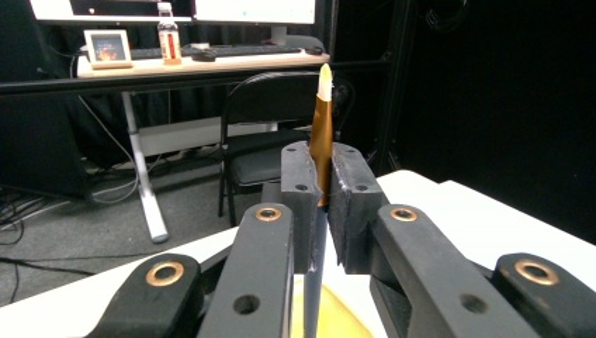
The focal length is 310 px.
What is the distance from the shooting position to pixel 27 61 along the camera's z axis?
112.2cm

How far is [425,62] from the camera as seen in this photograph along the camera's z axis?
1241 mm

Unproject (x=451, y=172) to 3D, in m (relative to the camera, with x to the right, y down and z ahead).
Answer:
(0.625, 0.014, 1.233)

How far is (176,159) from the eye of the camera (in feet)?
6.651

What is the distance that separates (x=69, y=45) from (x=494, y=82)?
1652 millimetres

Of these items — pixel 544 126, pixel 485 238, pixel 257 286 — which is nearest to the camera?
pixel 257 286

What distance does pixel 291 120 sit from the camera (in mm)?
1022

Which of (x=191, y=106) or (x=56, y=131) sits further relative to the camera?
(x=191, y=106)

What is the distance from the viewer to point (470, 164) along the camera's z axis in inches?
45.26

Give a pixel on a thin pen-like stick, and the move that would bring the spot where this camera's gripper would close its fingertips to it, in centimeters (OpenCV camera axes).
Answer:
[321,134], offset (-0.2, -1.3, -1.1)

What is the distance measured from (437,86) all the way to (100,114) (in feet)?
5.511

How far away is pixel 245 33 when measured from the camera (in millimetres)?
1692

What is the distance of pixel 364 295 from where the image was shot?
341 mm

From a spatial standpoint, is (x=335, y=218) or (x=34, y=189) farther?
(x=34, y=189)

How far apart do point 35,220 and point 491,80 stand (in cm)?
205.4

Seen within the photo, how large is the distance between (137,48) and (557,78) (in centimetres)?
167.7

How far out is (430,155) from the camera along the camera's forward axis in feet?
4.292

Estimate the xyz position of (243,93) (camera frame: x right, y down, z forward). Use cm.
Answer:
(-15.1, -21.1, 85.5)
